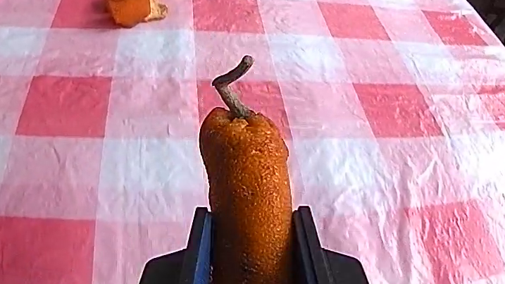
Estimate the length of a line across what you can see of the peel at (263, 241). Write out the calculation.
True span ≈ 2.1 cm
Endpoints: (212, 243), (292, 241)
Span in the image = √((292 − 212)² + (243 − 241)²) = 80 px
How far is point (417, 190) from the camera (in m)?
0.245
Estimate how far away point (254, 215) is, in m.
0.110
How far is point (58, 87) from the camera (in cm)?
26.2
